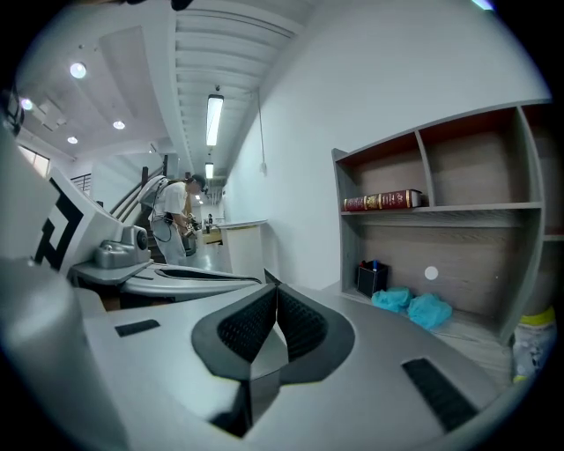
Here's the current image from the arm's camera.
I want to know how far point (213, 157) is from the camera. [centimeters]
about 309.5 cm
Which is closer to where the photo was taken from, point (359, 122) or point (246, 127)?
point (359, 122)
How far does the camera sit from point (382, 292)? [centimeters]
about 37.0 cm
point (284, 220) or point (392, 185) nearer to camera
point (392, 185)
